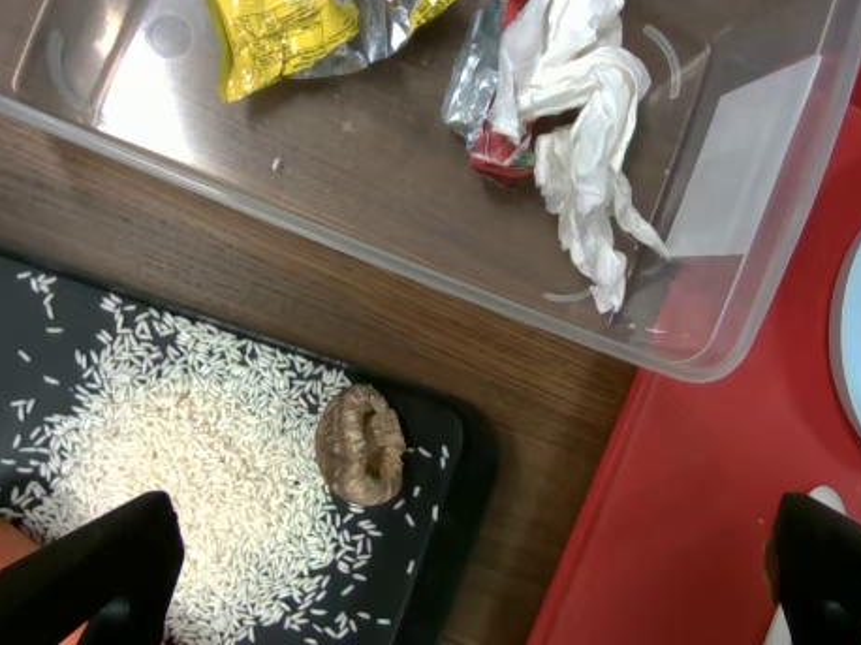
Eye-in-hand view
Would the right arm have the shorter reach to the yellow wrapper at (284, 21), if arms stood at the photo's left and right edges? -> No
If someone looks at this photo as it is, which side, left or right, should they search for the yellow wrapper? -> Left
